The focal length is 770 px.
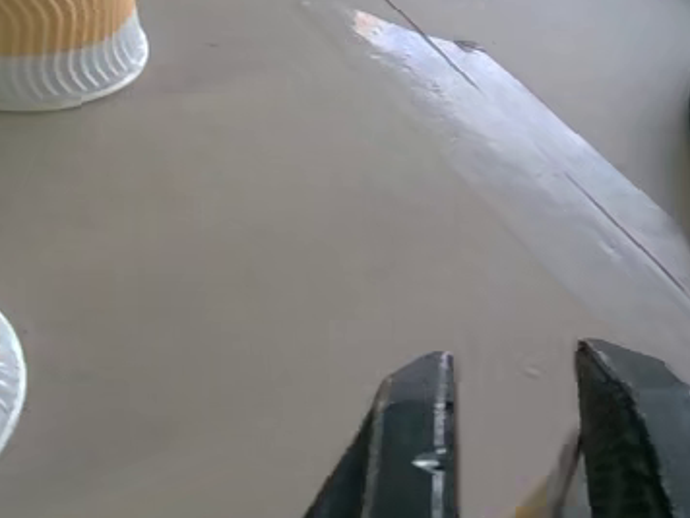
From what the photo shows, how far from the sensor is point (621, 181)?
271mm

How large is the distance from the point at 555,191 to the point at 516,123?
0.124ft

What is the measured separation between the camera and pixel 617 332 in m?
0.22

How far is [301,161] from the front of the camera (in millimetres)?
254

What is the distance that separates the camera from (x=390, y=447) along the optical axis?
2.83 inches

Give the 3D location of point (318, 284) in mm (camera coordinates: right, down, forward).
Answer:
(-7, 7, 220)

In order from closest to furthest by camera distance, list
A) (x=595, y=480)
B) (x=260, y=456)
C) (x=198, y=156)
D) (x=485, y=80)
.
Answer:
(x=595, y=480)
(x=260, y=456)
(x=198, y=156)
(x=485, y=80)

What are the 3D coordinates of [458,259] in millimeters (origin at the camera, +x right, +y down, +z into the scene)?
(35, 0, 234)

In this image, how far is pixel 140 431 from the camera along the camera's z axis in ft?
0.60

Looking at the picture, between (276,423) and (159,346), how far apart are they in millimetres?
36

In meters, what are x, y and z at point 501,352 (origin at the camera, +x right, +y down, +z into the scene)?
(0.044, 0.026, 0.211)

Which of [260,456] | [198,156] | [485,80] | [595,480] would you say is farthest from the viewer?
[485,80]

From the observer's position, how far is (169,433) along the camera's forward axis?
0.18 m

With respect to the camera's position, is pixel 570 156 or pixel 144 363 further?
pixel 570 156

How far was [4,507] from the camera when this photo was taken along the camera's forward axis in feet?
0.55

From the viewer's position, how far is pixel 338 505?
2.69 inches

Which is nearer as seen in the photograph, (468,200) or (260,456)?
(260,456)

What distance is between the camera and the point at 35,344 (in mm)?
195

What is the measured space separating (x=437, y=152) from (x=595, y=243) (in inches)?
2.51

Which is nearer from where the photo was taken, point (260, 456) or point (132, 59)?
point (260, 456)

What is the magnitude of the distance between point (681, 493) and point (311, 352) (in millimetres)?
146

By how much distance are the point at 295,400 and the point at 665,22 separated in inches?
11.09

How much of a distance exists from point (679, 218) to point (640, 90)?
0.08m
